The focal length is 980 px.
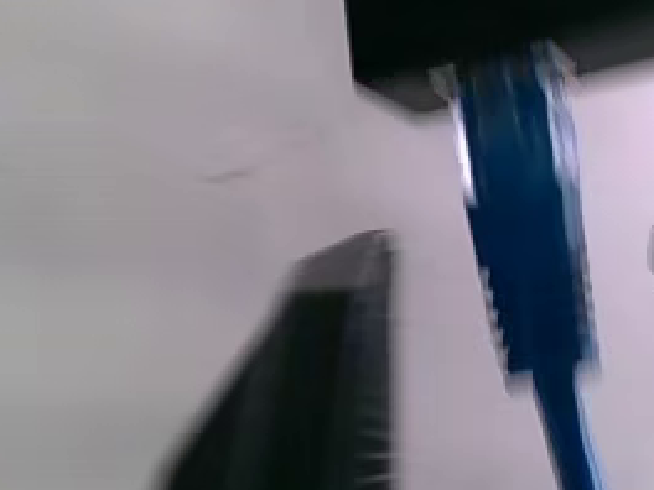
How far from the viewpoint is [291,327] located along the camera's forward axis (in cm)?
8.6

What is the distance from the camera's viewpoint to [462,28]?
0.09 metres

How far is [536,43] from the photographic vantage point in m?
0.09

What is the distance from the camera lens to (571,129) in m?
0.09

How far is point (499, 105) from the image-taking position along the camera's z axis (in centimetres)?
9.1

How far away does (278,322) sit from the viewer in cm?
8.8

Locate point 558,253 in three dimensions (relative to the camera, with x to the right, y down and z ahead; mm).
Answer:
(22, 1, 93)

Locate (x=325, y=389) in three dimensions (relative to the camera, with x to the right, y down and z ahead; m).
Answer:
(0.000, 0.011, 0.075)

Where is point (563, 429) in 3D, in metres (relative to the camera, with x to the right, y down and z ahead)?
(0.023, 0.018, 0.095)

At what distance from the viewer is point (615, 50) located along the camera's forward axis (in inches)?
3.50

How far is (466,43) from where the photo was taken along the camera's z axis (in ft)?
0.29

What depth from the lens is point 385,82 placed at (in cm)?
9.7
